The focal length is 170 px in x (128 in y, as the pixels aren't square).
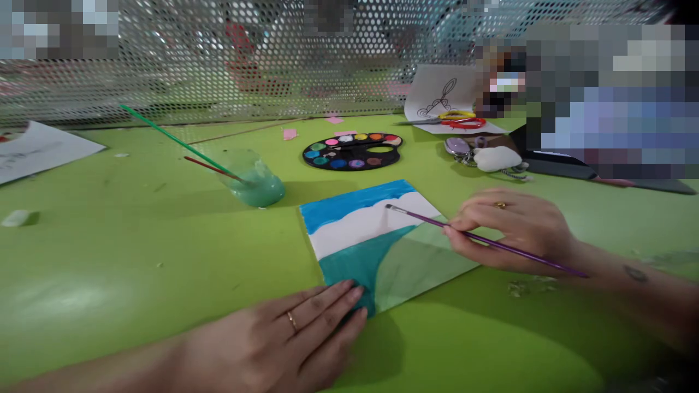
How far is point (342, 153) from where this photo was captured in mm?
341

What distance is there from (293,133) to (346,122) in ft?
0.46

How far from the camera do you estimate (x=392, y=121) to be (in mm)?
447

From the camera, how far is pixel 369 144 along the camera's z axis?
36.3cm

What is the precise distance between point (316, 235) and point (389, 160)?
22.1 cm

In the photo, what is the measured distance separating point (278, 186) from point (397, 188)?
0.18 metres

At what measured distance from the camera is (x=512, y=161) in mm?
296

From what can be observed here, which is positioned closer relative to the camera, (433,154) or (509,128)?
(433,154)

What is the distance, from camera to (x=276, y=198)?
0.844ft

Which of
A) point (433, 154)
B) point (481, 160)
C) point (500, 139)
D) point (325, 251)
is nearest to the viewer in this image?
point (325, 251)

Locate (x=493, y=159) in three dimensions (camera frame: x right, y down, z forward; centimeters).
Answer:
(23.5, -8.2, 28.9)

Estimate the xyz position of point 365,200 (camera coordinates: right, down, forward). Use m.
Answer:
(0.015, 0.009, 0.255)

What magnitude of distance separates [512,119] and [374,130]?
0.35 m

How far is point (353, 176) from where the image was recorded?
0.30m

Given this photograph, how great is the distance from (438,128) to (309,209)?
40.6cm

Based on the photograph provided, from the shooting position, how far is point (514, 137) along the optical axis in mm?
388

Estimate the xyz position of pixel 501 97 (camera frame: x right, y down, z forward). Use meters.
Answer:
(0.378, -0.337, 0.438)

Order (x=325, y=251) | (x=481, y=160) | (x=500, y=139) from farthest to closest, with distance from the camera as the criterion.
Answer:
(x=500, y=139) > (x=481, y=160) > (x=325, y=251)

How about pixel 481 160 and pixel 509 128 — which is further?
pixel 509 128

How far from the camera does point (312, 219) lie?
0.767ft

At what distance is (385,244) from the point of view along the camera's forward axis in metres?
0.21

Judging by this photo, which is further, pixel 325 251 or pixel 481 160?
pixel 481 160

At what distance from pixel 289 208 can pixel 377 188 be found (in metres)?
0.14
